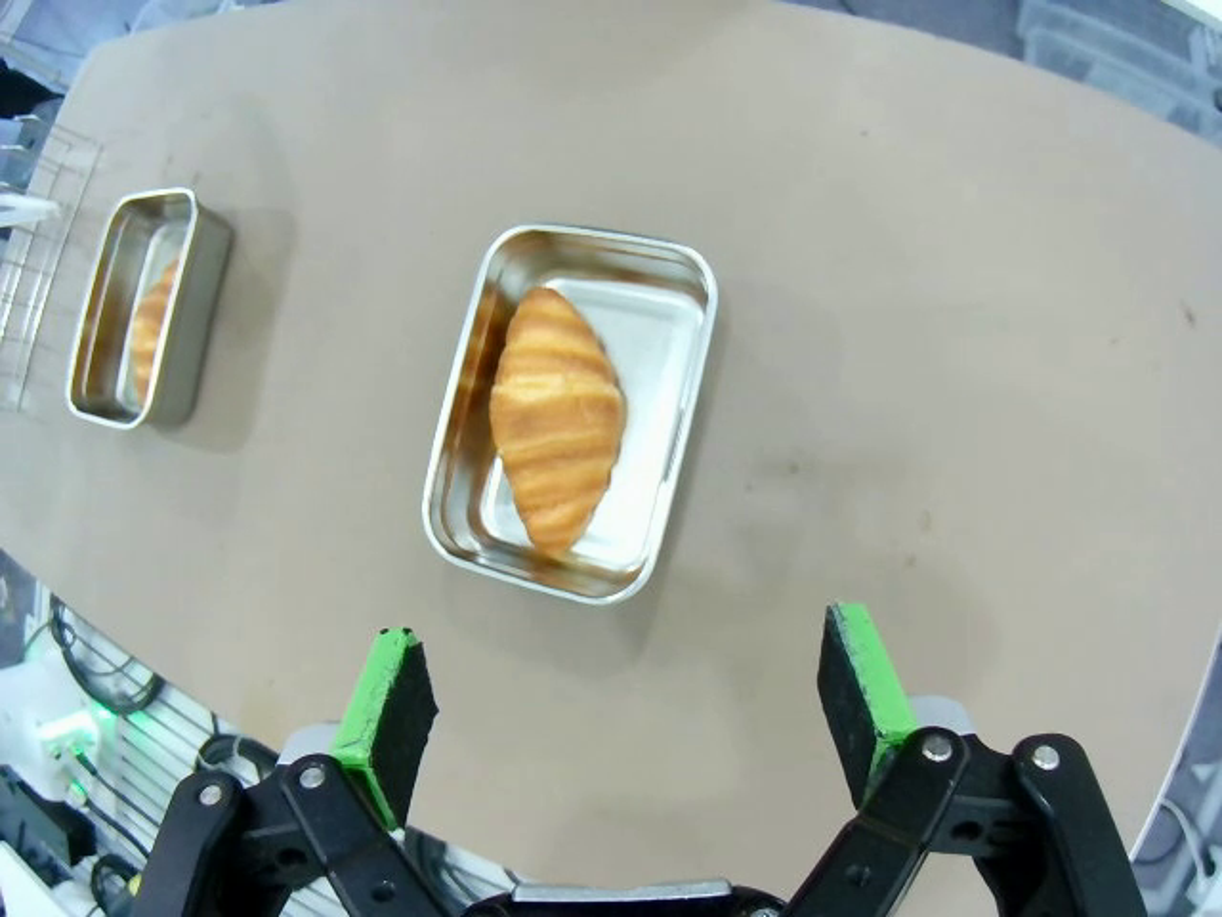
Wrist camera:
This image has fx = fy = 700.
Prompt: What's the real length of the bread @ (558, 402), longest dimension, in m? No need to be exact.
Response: 0.14 m.

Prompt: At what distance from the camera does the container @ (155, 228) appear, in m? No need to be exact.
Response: 0.48 m.

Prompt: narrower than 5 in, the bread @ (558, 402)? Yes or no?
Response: Yes.

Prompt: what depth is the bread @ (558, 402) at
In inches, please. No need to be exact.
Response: 14 in.

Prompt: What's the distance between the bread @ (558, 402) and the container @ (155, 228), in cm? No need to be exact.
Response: 42 cm.

